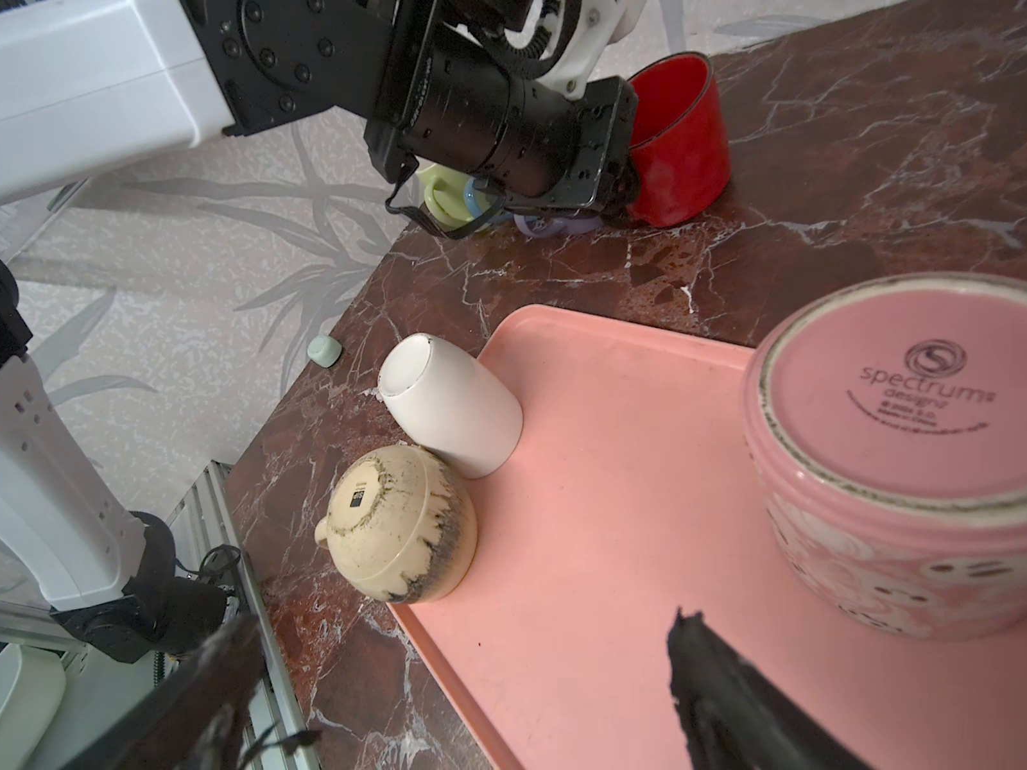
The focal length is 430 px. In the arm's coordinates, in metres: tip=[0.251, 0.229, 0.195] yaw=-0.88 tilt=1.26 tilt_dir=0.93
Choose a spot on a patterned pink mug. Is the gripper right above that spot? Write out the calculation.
Patterned pink mug: at (925, 466)
Spot straight below the gripper: (685, 722)
Offset right in the picture ≈ 0.103 m
Offset up in the picture ≈ 0.037 m
Picture right, in the arm's axes = (cos(yaw), sin(yaw)) = (cos(-0.88), sin(-0.88)) = (0.637, -0.771)
Picture up, in the arm's axes = (-sin(yaw), cos(yaw)) = (0.771, 0.637)
Move = offset right × picture right + offset up × picture up = 0.103 × (0.637, -0.771) + 0.037 × (0.771, 0.637) = (0.094, -0.056) m
New position = tip + move = (0.251, 0.229) + (0.094, -0.056) = (0.345, 0.173) m
Length of the move = √(0.094² + (-0.056)²) = 0.109 m
Lined up (within 0.02 m)? 0.109 ≥ 0.02, so no
